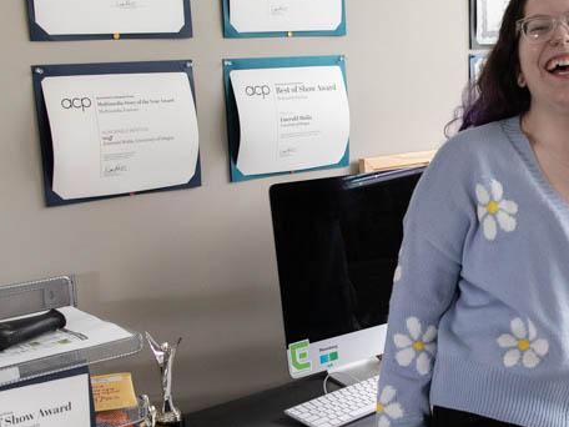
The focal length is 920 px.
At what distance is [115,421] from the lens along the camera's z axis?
5.35 feet

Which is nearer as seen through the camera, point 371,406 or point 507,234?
point 507,234

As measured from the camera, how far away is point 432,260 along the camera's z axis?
61.4 inches

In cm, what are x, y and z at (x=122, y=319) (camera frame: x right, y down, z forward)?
(-32, 21, 190)

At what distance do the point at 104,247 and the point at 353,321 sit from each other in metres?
0.54

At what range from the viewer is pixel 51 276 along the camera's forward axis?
1817 mm

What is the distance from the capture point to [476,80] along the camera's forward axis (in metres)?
1.76

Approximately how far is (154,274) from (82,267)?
15cm

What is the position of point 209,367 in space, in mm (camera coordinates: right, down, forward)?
(-160, 334, 2036)

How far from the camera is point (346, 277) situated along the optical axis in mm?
1952

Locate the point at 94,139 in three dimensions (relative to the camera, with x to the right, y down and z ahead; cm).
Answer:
(-36, -14, 181)

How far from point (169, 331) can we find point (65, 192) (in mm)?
373

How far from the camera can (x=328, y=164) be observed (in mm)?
2163

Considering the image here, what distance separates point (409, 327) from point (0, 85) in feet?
2.81

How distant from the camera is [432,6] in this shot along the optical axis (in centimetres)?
234

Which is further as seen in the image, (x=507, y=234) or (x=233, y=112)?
(x=233, y=112)

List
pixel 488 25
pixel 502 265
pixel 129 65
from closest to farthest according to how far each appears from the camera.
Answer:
pixel 502 265, pixel 129 65, pixel 488 25

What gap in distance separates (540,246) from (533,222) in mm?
42

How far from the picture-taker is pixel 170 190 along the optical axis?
1.93 meters

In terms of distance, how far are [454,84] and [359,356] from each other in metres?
0.84

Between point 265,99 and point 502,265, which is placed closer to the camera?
point 502,265

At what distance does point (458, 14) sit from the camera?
240cm

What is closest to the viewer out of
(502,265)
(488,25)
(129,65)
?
(502,265)
